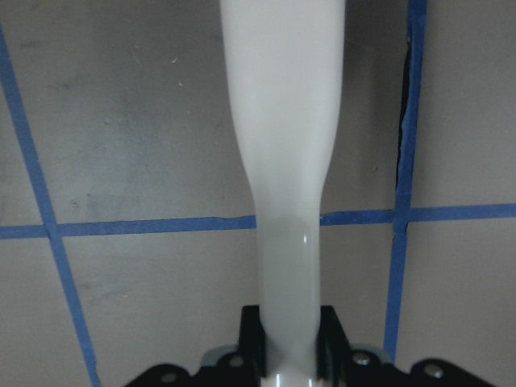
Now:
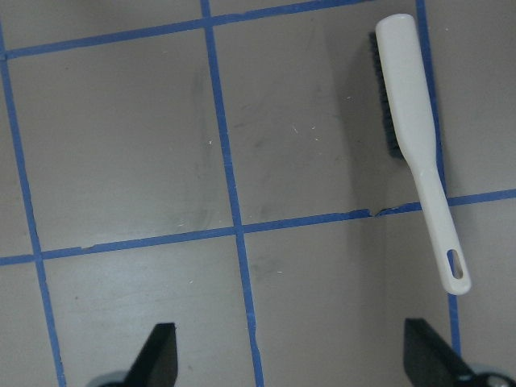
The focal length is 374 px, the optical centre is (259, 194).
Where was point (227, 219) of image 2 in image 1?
[32, 213]
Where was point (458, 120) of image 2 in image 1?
[456, 69]
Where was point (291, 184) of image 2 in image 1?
[136, 163]
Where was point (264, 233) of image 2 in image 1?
[95, 238]
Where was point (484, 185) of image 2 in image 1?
[477, 194]
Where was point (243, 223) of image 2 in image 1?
[58, 221]
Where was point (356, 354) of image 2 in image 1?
out of view
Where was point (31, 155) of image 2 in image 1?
out of view
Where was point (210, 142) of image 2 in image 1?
out of view
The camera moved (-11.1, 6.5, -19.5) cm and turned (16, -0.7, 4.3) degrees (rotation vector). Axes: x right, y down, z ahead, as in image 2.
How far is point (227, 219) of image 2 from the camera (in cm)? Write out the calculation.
In image 1: (32, 213)
Lens distortion: small
With the camera's turn undone = (32, 213) rotated by (-16, 0.7, -4.3) degrees = (31, 340)
Parallax in x = 31 - 227 = -196 px
Pixels from centre = 31 - 259 = -228 px
Depth = (focal length * move right - pixels from centre * move ahead) / parallax = (374 * (-11.1) - (-228) * (-19.5)) / (-196) = (-4151.4 - 4446) / (-196) = -8597.4 / (-196) = 43.9 cm
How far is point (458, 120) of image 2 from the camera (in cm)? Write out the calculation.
In image 1: (456, 69)
Lens distortion: small
With the camera's turn undone = (456, 69) rotated by (-16, 0.7, -4.3) degrees = (445, 164)
Parallax in y = 164 - 120 = 44 px
Pixels from centre = 164 - 194 = -30 px
Depth = (focal length * move down - pixels from centre * move ahead) / parallax = (374 * 6.5 - (-30) * (-19.5)) / 44 = (2431 - 585) / 44 = 1846 / 44 = 42.0 cm
